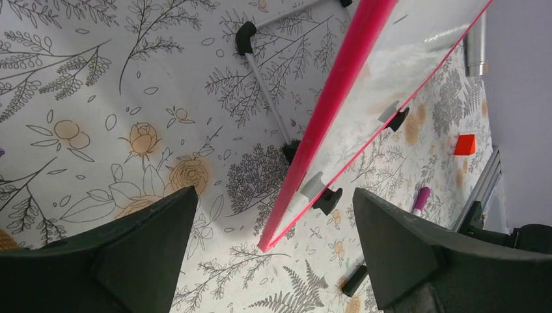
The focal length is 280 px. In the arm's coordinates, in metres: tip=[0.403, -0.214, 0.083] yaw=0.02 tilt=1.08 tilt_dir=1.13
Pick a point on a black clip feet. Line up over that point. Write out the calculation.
Black clip feet: at (328, 199)
Where the gripper would land: (212, 187)
Error right in the picture ≈ 0.101 m
Error up in the picture ≈ -0.013 m
Picture right, in the arm's axes = (cos(yaw), sin(yaw)) = (cos(0.02), sin(0.02)) = (1.000, 0.020)
Picture up, in the arm's axes = (-sin(yaw), cos(yaw)) = (-0.020, 1.000)
Move = error right * picture right + error up * picture up = 0.101 * (1.000, 0.020) + (-0.013) * (-0.020, 1.000) = (0.101, -0.011) m
Target = tip + move = (0.403, -0.214) + (0.101, -0.011) = (0.504, -0.225) m
Length of the move = sqrt(0.101^2 + (-0.011)^2) = 0.102 m
Lined up before the move (within 0.02 m)? 0.102 >= 0.02, so no
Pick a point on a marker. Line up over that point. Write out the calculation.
Marker: at (424, 192)
Where the gripper would land: (212, 187)
Error right in the picture ≈ 0.344 m
Error up in the picture ≈ -0.021 m
Picture right, in the arm's axes = (cos(yaw), sin(yaw)) = (cos(0.02), sin(0.02)) = (1.000, 0.020)
Picture up, in the arm's axes = (-sin(yaw), cos(yaw)) = (-0.020, 1.000)
Move = error right * picture right + error up * picture up = 0.344 * (1.000, 0.020) + (-0.021) * (-0.020, 1.000) = (0.344, -0.014) m
Target = tip + move = (0.403, -0.214) + (0.344, -0.014) = (0.747, -0.228) m
Length of the move = sqrt(0.344^2 + (-0.014)^2) = 0.344 m
Lined up before the move (within 0.02 m)? 0.344 >= 0.02, so no
